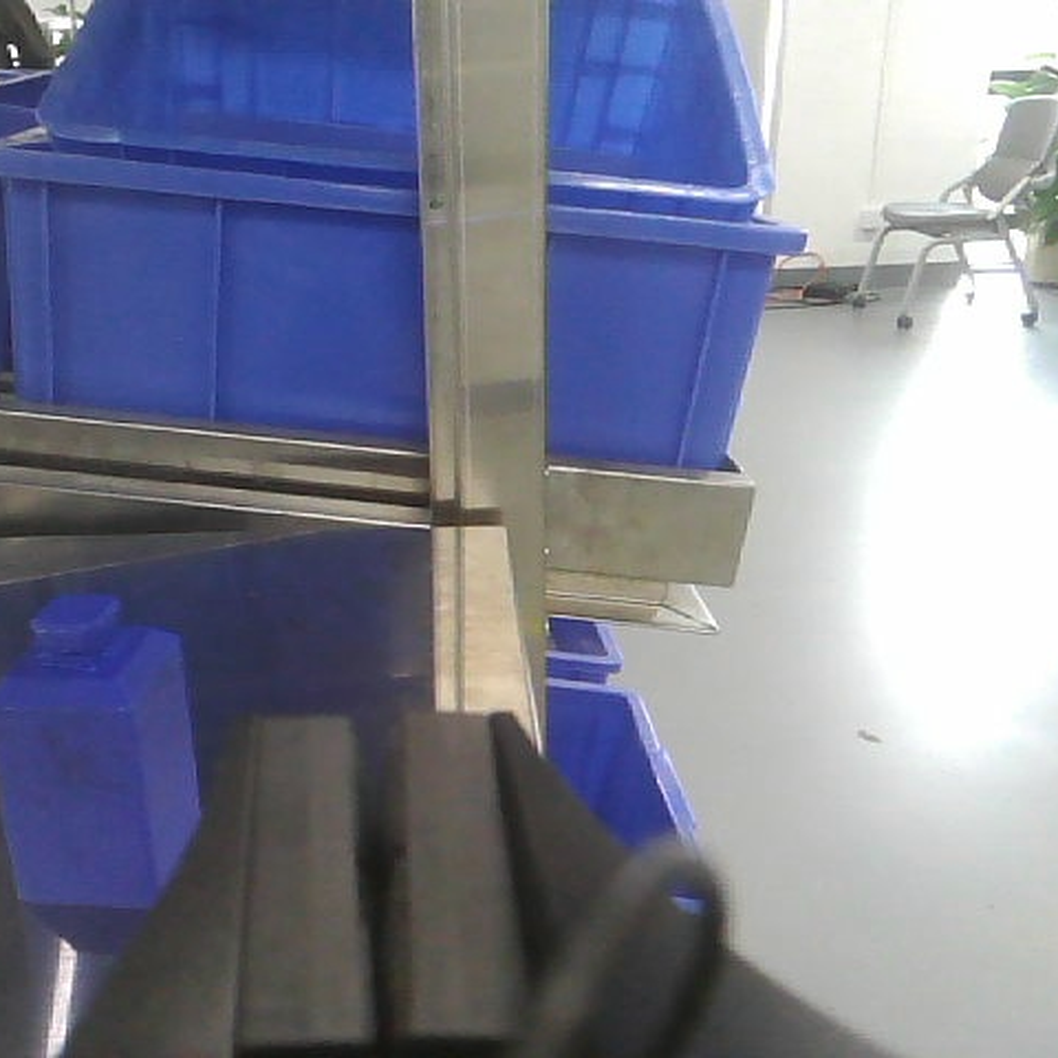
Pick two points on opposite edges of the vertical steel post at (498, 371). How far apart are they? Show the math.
Real size ≈ 6.1 cm
Endpoints: (428, 371), (545, 371)
Size in pixels = 545 − 428 = 117 px
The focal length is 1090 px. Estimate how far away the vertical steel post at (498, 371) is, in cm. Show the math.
Distance = focal length × real size / size in pixels = 1090 × 6.1 / 117 = 56.8 cm
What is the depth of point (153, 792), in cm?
32.1
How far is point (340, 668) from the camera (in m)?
0.447
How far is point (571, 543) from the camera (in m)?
0.654
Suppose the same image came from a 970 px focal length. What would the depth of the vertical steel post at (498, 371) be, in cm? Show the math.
Distance = focal length × real size / size in pixels = 970 × 6.1 / 117 = 50.6 cm
